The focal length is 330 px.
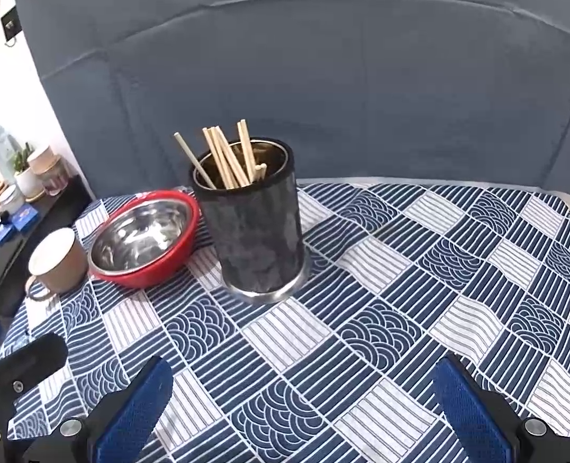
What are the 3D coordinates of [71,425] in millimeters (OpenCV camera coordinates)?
(-60, 51, 63)

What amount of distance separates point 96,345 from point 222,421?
210 millimetres

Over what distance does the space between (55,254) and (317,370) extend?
16.45 inches

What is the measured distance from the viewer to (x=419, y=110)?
435 mm

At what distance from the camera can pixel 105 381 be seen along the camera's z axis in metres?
0.321

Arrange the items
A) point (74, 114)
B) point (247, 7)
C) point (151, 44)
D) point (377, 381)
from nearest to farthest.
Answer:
1. point (377, 381)
2. point (247, 7)
3. point (151, 44)
4. point (74, 114)

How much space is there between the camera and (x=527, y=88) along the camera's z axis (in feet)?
1.178

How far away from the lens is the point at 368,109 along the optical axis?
45.0 centimetres

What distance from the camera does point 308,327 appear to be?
351 mm

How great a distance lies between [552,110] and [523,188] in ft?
0.541

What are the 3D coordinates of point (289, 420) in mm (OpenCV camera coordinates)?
(3, 180, 274)

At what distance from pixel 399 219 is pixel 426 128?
152 millimetres

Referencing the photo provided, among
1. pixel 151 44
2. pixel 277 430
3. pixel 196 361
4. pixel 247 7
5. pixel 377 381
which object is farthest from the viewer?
pixel 151 44

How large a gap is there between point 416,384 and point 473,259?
0.665 ft

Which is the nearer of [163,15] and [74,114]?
[163,15]

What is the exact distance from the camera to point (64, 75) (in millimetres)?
442

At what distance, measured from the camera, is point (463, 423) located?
0.258ft

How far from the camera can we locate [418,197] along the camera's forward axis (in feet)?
1.615

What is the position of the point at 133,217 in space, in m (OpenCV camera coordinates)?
(-0.242, -0.027, 0.482)

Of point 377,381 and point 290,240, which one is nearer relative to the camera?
point 377,381

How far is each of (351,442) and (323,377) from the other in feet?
0.243

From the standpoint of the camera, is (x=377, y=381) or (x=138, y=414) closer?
(x=138, y=414)

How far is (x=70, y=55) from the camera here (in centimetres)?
41.5
